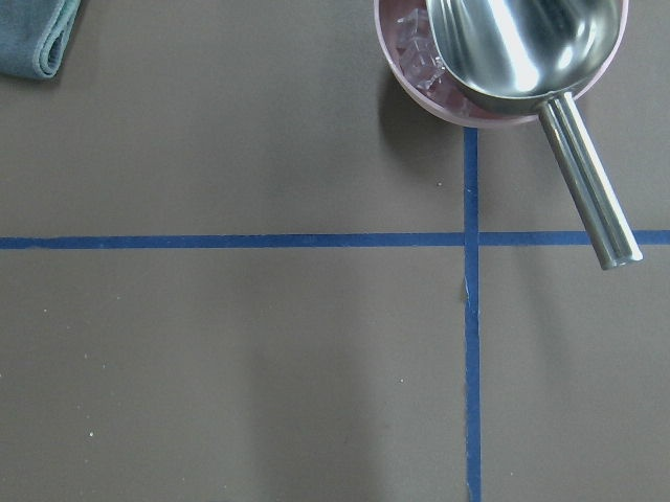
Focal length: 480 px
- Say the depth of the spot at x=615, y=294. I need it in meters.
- About 0.345 meters
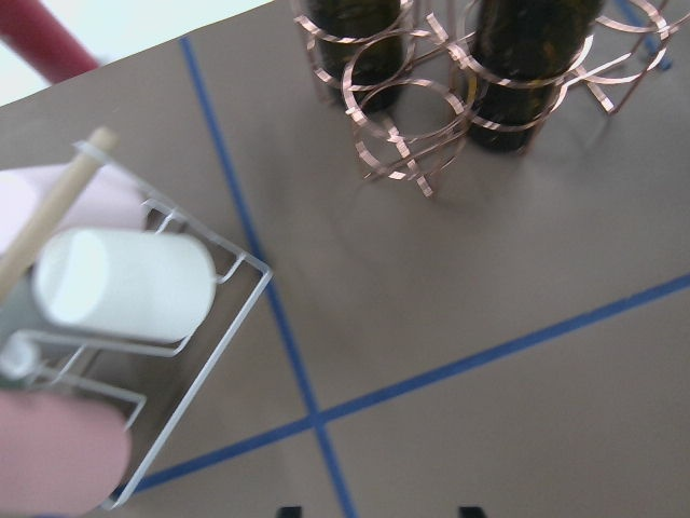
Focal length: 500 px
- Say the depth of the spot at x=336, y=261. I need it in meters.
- About 0.433 meters
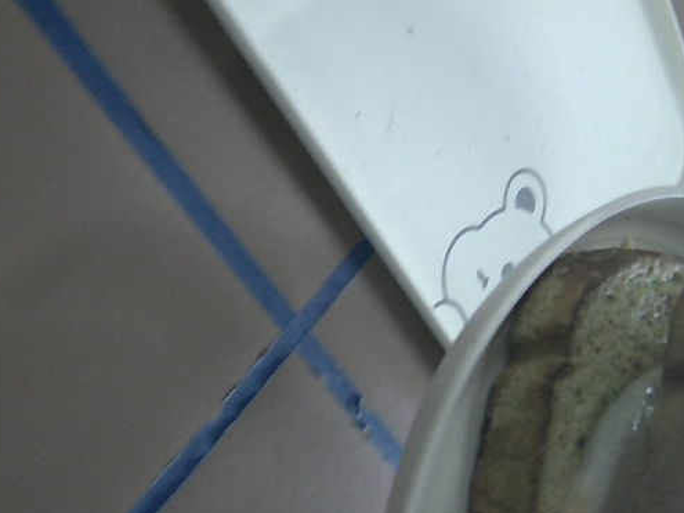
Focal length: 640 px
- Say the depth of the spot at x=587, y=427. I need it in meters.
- About 0.149 meters
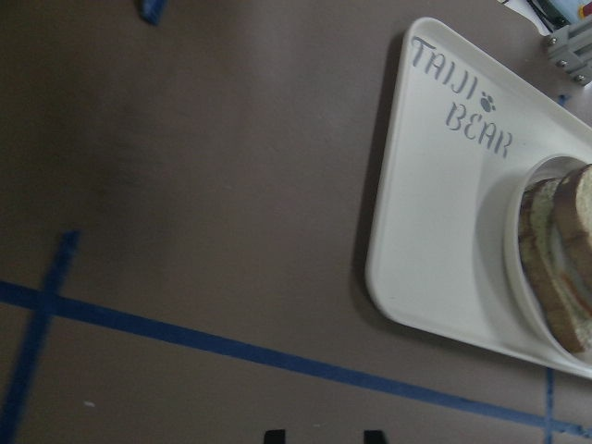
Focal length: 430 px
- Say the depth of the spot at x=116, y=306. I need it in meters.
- About 0.247 meters
